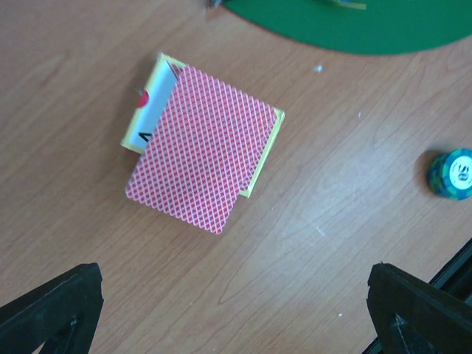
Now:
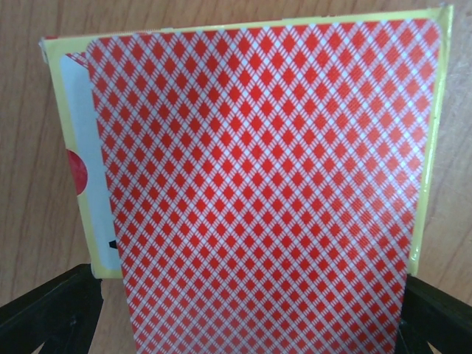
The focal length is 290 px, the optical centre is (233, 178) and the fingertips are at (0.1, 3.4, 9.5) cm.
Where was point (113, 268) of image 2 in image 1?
[133, 144]
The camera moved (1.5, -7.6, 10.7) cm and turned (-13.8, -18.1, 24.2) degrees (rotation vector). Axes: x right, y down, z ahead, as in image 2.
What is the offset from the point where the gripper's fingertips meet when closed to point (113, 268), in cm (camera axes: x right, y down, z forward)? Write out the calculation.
Same point in image 1: (133, 144)
Lens distortion: small
With the camera's turn undone = (133, 144) rotated by (13.8, 18.1, -24.2) degrees = (205, 101)
Disparity in y = 101 - 268 = -167 px
Pixels from centre = 101 - 178 = -77 px
Depth = (focal length × move down - pixels from centre × move ahead) / disparity = (290 × (-7.6) - (-77) × 10.7) / (-167) = (-2204 - (-823.9)) / (-167) = -1380.1 / (-167) = 8.3 cm
Right of the camera = (x - centre x) × depth / focal length = (113 - 233) × 8.3 / 290 = -3.4 cm
Down from the camera = (y - centre y) × depth / focal length = (268 - 178) × 8.3 / 290 = 2.6 cm
From the fingertips = (right, down, depth) - fingertips = (-3.4, 2.6, 8.3) - (0.1, 3.4, 9.5) = (-3.5, -0.8, -1.2) cm
Between the fingers? maybe
